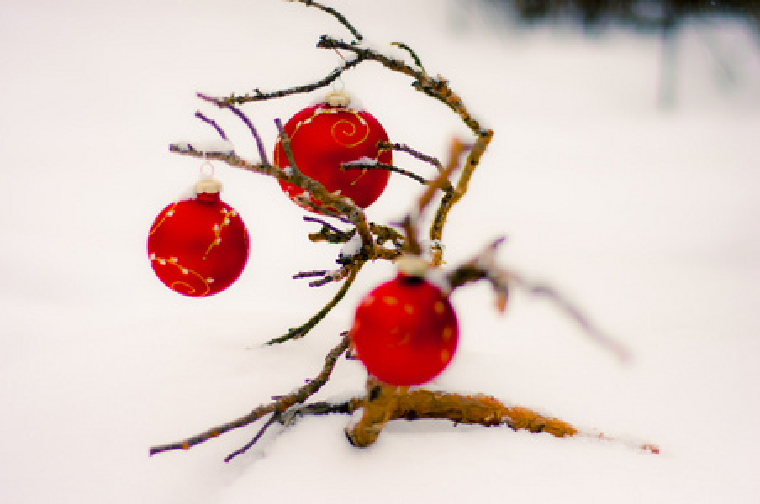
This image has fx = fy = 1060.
The vector from the spot at pixel [438, 341] to the bare branch at [417, 74] has a length of 7.3 inches.
In this image, the depth of the frost-covered branch at [266, 407] is roughly 25.3 inches.
The hanging red ornament at [406, 331] lies at roughly 21.5 inches from the camera.
The bare branch at [417, 74] appears at a camera distance of 25.6 inches.
For the spot at pixel [180, 351] versus the spot at pixel [395, 313], the deeper object is the spot at pixel [180, 351].
Measured from the camera, the spot at pixel [133, 400] is 29.7 inches away.
